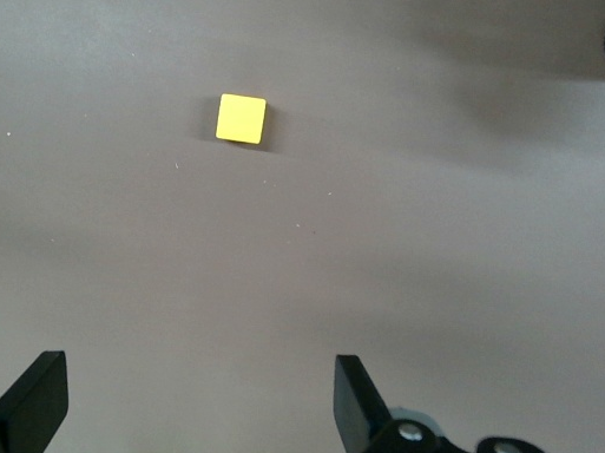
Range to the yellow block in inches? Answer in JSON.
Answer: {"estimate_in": 20.1}
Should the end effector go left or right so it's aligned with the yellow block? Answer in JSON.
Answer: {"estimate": "right"}
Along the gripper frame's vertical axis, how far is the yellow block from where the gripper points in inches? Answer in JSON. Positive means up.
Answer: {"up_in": 4.6}
